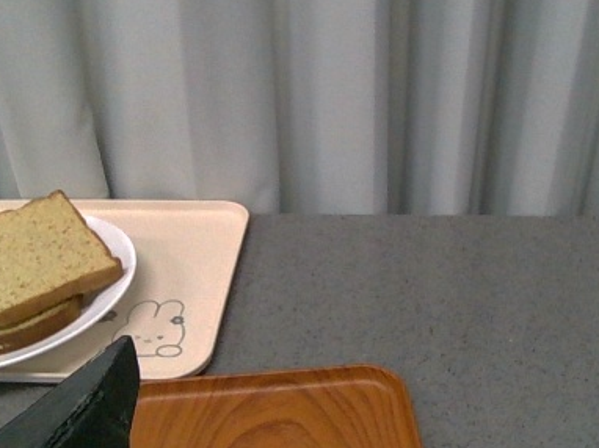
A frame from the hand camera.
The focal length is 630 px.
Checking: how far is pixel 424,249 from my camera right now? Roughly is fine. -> 0.64 m.
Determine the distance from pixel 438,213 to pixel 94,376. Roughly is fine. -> 0.65 m.
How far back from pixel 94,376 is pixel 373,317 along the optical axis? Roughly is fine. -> 0.46 m.
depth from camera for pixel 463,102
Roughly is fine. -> 0.64 m.
